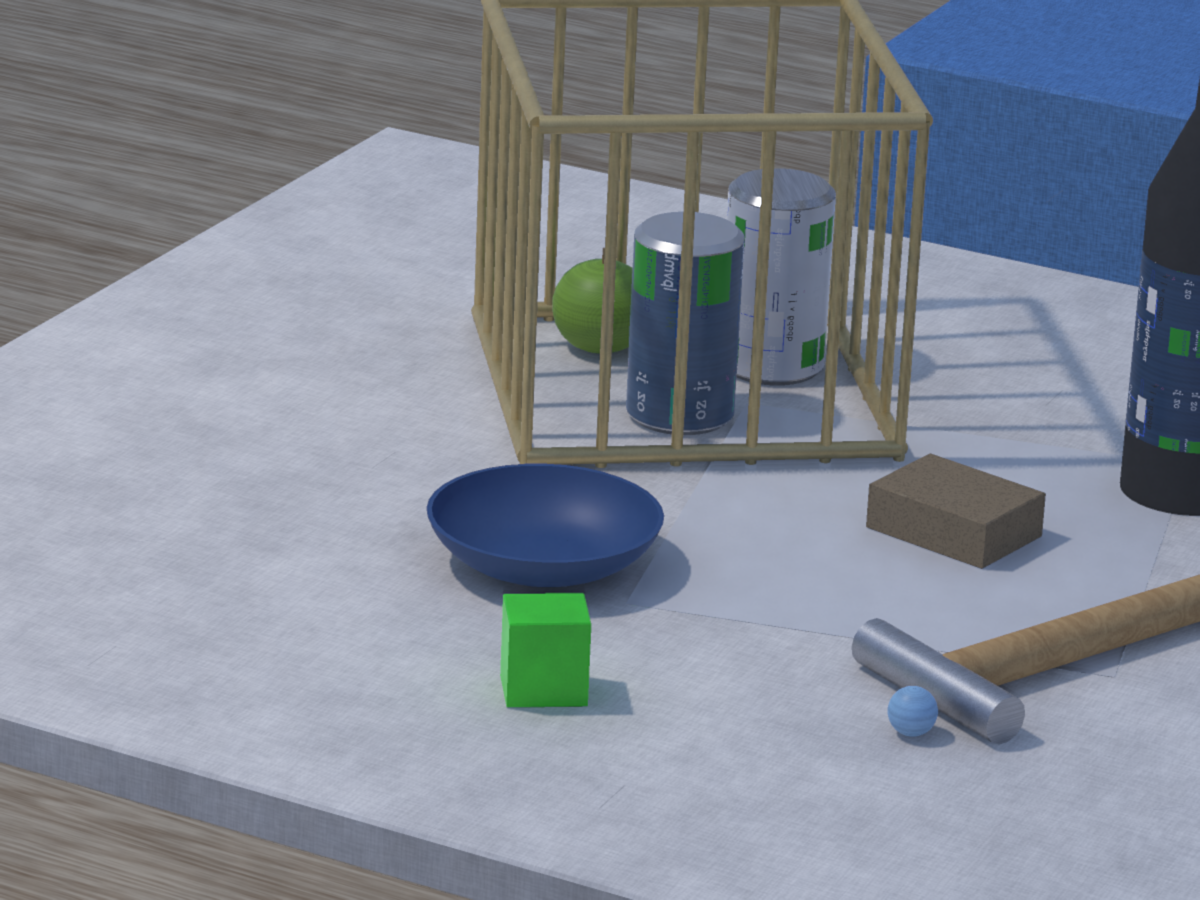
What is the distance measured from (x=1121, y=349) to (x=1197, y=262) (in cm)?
29.9

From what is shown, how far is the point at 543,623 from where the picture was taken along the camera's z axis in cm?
228.1

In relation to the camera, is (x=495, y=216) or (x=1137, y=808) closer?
(x=1137, y=808)

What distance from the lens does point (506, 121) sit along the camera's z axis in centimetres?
263.9

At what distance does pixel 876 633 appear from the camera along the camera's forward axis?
234.3cm

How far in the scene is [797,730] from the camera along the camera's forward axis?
228.9cm

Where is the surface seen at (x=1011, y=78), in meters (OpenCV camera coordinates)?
(0.397, -0.359, 4.225)

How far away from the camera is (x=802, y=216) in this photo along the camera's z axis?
2668 millimetres

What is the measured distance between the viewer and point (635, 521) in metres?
2.477

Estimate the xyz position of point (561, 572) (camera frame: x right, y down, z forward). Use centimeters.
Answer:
(-2.1, 6.7, 239.7)

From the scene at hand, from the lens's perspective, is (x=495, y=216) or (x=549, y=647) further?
(x=495, y=216)

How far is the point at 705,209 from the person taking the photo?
2.997 meters

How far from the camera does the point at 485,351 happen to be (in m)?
2.723

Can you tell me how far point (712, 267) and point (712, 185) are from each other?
7.397 ft

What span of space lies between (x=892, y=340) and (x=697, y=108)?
0.731 ft

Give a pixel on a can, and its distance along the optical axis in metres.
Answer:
[787, 272], 2.680 metres

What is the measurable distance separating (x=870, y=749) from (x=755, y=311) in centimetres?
37.8

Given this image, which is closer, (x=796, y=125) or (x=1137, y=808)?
(x=1137, y=808)
